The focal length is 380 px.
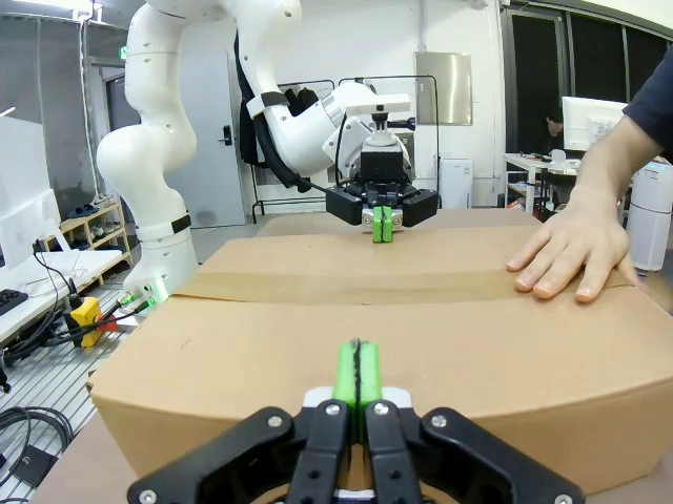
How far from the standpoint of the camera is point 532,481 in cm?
7.3

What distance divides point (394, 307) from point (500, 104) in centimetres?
407.6

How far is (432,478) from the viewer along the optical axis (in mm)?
101

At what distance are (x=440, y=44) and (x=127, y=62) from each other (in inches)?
143.45

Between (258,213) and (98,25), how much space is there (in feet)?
9.212

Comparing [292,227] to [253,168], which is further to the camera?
[253,168]

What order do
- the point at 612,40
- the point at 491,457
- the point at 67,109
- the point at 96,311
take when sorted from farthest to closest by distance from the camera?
1. the point at 612,40
2. the point at 67,109
3. the point at 96,311
4. the point at 491,457

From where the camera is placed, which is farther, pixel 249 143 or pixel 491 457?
pixel 249 143

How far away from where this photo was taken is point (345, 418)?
107 mm

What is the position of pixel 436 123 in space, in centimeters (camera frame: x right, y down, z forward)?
(104.4, -144.8, 362.1)

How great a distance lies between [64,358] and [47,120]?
2.848 m

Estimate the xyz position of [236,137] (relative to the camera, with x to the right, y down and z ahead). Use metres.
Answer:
(-1.035, -1.297, 3.633)

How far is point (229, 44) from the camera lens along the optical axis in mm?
3197

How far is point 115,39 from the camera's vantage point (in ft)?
9.903

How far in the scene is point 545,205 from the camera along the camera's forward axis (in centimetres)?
242.0

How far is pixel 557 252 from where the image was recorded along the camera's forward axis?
241 mm

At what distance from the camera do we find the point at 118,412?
153 mm
